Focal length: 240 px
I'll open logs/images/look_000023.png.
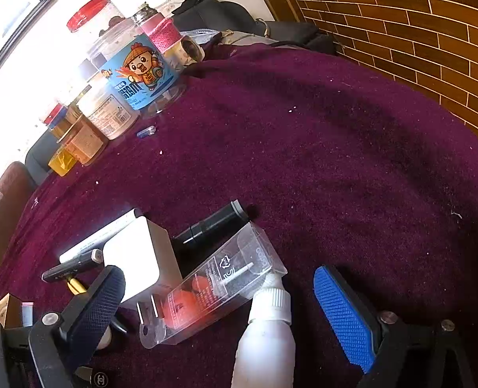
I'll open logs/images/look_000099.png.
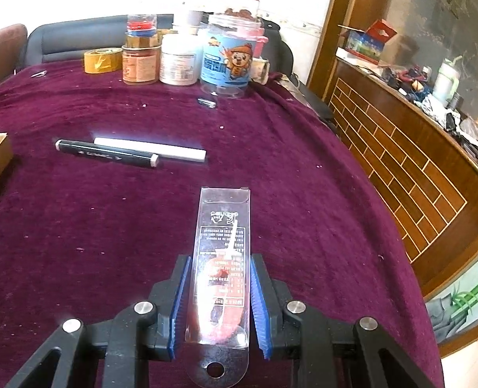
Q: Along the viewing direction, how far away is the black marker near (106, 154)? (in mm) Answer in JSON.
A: {"value_mm": 249}
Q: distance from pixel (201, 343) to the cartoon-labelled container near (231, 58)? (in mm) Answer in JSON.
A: {"value_mm": 439}
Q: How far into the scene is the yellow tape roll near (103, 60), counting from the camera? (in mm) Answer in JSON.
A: {"value_mm": 457}
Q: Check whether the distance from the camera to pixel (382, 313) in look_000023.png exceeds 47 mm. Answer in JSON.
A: {"value": true}
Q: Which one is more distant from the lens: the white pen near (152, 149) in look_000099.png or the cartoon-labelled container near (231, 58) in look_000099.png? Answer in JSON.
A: {"value": "cartoon-labelled container"}
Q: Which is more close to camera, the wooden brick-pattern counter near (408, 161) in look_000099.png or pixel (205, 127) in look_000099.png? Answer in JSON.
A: {"value": "pixel (205, 127) in look_000099.png"}
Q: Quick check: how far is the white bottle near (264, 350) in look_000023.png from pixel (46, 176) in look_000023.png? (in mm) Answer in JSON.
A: {"value_mm": 1802}
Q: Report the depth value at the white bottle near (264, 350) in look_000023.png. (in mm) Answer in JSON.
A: {"value_mm": 85}
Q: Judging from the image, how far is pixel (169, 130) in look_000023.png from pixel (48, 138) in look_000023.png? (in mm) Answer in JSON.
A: {"value_mm": 1510}
